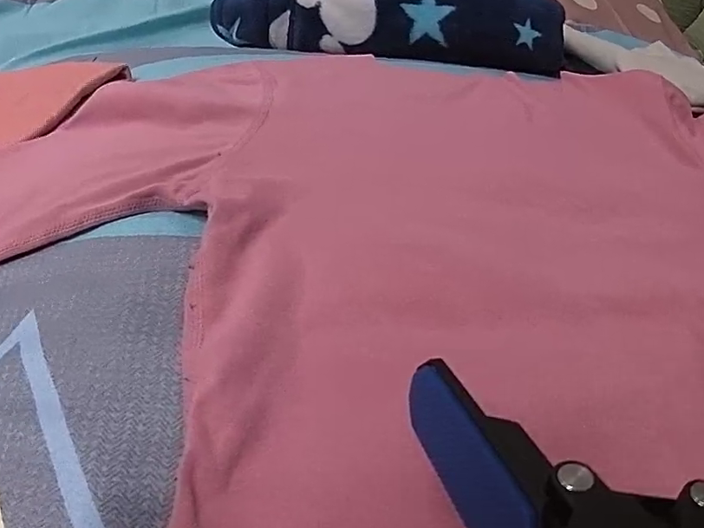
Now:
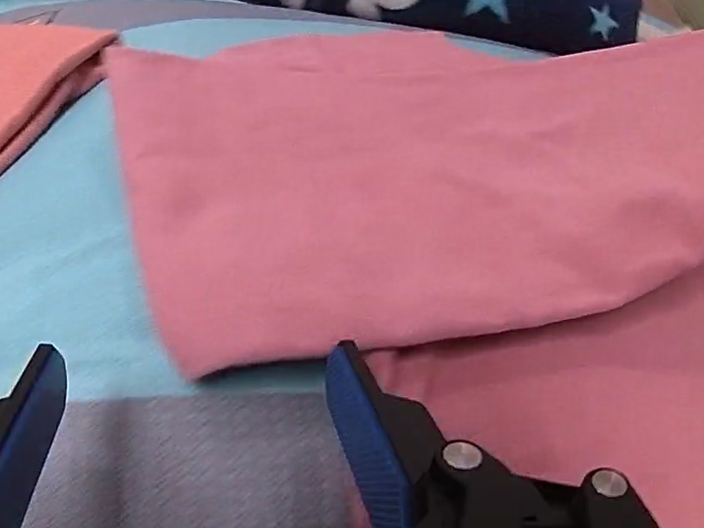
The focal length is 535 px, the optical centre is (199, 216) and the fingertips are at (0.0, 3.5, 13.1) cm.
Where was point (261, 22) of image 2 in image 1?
[231, 57]
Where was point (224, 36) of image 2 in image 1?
[203, 67]
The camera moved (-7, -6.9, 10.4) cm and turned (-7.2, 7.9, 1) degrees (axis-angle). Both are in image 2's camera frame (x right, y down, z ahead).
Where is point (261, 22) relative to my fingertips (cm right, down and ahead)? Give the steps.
In image 1: (231, 57)
Lens distortion: small
Without the rotation = (231, 57) rotated by (7.2, -7.9, -1) degrees = (153, -20)
Parallax in x = 153 − 261 = -108 px
Pixels from centre = 153 − 199 = -46 px
Depth = (focal length × move right − pixels from centre × move ahead) ÷ parallax = (535 × (-7) − (-46) × 10.4) ÷ (-108) = (-3745 − (-478.4)) ÷ (-108) = -3266.6 ÷ (-108) = 30.2 cm
Right of the camera ≈ 3.7 cm
Down from the camera ≈ -11.5 cm
From the fingertips = (right, down, depth) − fingertips = (3.7, -11.5, 30.2) − (0.0, 3.5, 13.1) = (3.7, -15.0, 17.1) cm
Would the fingertips close on that exact spot? no
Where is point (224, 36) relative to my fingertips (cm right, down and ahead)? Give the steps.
In image 1: (203, 67)
Lens distortion: small
Without the rotation = (203, 67) rotated by (7.2, -7.9, -1) degrees = (124, -10)
Parallax in x = 124 − 224 = -100 px
Pixels from centre = 124 − 199 = -75 px
Depth = (focal length × move right − pixels from centre × move ahead) ÷ parallax = (535 × (-7) − (-75) × 10.4) ÷ (-100) = (-3745 − (-780)) ÷ (-100) = -2965 ÷ (-100) = 29.6 cm
Right of the camera ≈ 1.5 cm
Down from the camera ≈ -10.3 cm
From the fingertips = (right, down, depth) − fingertips = (1.5, -10.3, 29.6) − (0.0, 3.5, 13.1) = (1.5, -13.8, 16.5) cm
Would the fingertips close on that exact spot? no
